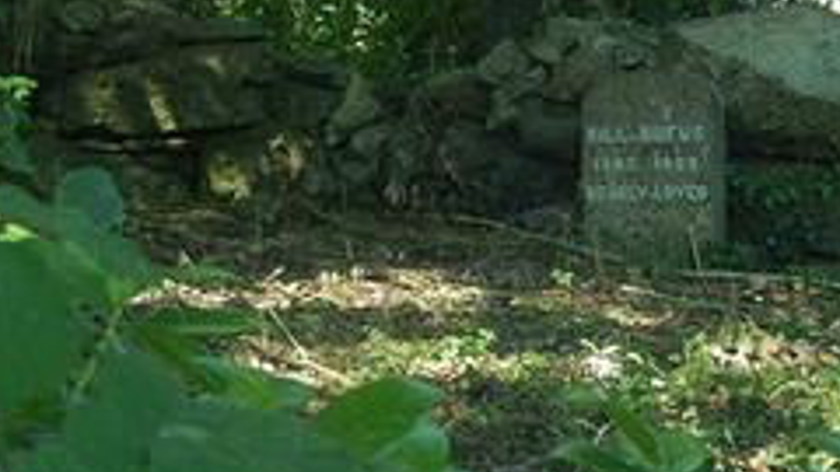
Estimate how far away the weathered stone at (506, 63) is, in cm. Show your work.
Edges: (479, 76), (523, 46)
Actual span ≈ 21.2 cm
Span in the image = √((523 − 479)² + (76 − 46)²) = 53 px
Focal length ≈ 1840 px
Distance from the camera = focal length × actual span ÷ span in the image = 1840 × 21.2 ÷ 53 = 736.0 cm
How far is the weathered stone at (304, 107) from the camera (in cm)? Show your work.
Edges: (267, 100), (341, 100)
Actual span ≈ 30.5 cm
Span in the image = 341 − 267 = 74 px
Distance from the camera = focal length × actual span ÷ span in the image = 1840 × 30.5 ÷ 74 = 758.4 cm
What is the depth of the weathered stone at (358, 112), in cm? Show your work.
Edges: (367, 79), (332, 144)
Actual span ≈ 30.1 cm
Span in the image = √((367 − 332)² + (144 − 79)²) = 74 px
Distance from the camera = focal length × actual span ÷ span in the image = 1840 × 30.1 ÷ 74 = 748.4 cm
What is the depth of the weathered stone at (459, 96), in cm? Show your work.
Edges: (419, 93), (489, 93)
Actual span ≈ 28.3 cm
Span in the image = 489 − 419 = 70 px
Distance from the camera = focal length × actual span ÷ span in the image = 1840 × 28.3 ÷ 70 = 743.9 cm
